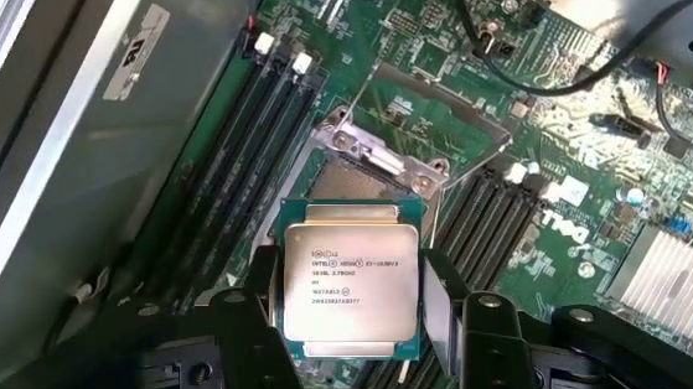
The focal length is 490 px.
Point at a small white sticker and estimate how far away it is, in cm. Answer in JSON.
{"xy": [141, 43], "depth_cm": 14.2}
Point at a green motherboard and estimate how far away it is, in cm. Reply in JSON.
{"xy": [406, 30], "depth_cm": 24.8}
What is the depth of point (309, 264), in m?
0.137
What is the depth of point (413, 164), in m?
0.238
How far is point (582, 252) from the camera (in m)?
0.251
